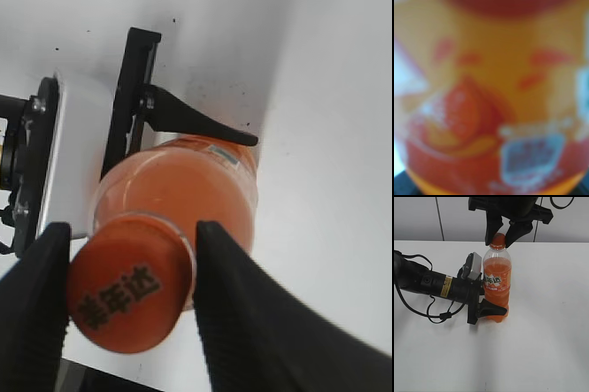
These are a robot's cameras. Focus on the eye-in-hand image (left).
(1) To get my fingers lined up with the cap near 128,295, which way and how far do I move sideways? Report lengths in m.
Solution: Left 0.002 metres
